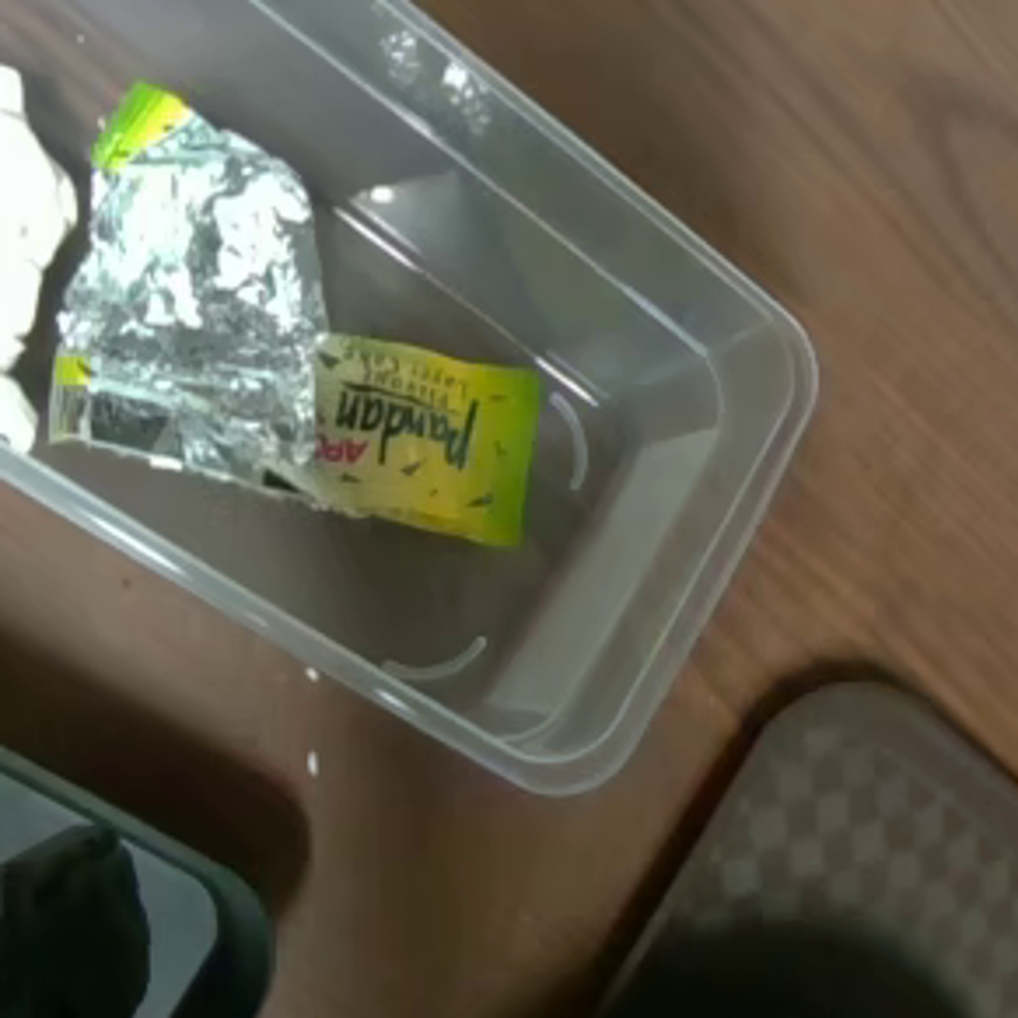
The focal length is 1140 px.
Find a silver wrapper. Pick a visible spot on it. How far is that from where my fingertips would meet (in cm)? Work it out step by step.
Where the fingertips would meet: at (647, 887), depth: about 9.5 cm
Silver wrapper: at (197, 292), depth: about 29.0 cm
Ahead = object depth - fingertip depth = 29.0 - 9.5 = 19.5 cm
Right of the fingertips: about -11.7 cm
Down from the fingertips: about -8.3 cm
Straight-line distance = sqrt(ahead^2 + right^2 + down^2) = sqrt(19.5^2 + (-11.7)^2 + (-8.3)^2) = 24.2 cm
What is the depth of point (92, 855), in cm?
9.0
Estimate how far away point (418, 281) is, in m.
0.347
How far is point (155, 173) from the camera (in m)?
0.280
